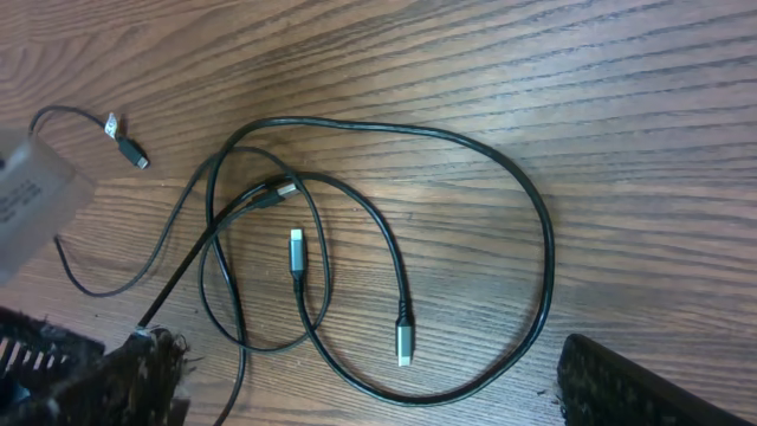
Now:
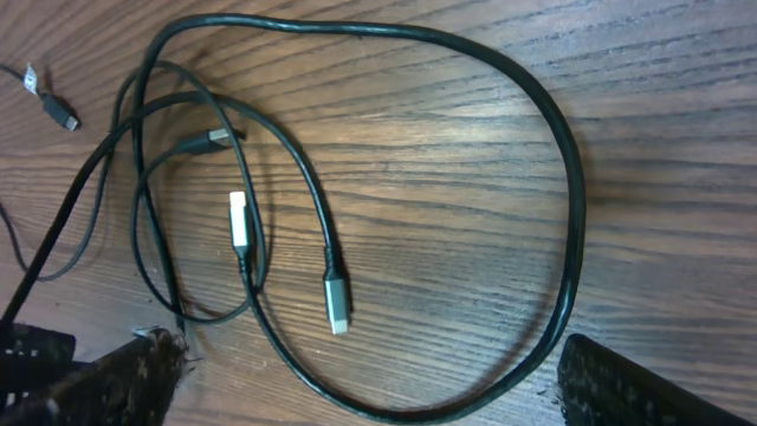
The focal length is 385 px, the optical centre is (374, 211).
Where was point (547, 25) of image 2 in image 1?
[521, 136]
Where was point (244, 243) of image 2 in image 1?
[299, 268]
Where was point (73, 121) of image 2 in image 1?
[144, 161]
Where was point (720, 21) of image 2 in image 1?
[617, 147]
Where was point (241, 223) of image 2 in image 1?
[299, 253]
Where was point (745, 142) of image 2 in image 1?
[633, 216]
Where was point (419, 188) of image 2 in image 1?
[433, 232]
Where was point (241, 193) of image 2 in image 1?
[299, 231]
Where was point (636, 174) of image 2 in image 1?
[574, 231]
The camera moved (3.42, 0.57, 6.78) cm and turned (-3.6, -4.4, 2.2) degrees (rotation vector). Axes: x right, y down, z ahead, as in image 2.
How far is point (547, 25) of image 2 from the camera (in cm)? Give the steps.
In image 1: (521, 136)
Lens distortion: small
With the camera's turn undone = (521, 136) rotated by (3.6, 4.4, -2.2) degrees = (555, 101)
Parallax in y = 101 − 25 = 76 px
Pixels from centre = 101 − 211 = -110 px
Depth = (focal length × move down − pixels from centre × move ahead) / parallax = (385 × 0.57 − (-110) × 6.78) / 76 = (219.45 − (-745.8)) / 76 = 965.25 / 76 = 12.7 cm
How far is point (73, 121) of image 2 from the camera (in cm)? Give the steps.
In image 1: (144, 161)
Lens distortion: small
With the camera's turn undone = (144, 161) rotated by (3.6, 4.4, -2.2) degrees = (178, 147)
Parallax in x = 178 − 73 = 105 px
Pixels from centre = 178 − 374 = -196 px
Depth = (focal length × move right − pixels from centre × move ahead) / parallax = (385 × 3.42 − (-196) × 6.78) / 105 = (1316.7 − (-1328.88)) / 105 = 2645.58 / 105 = 25.2 cm
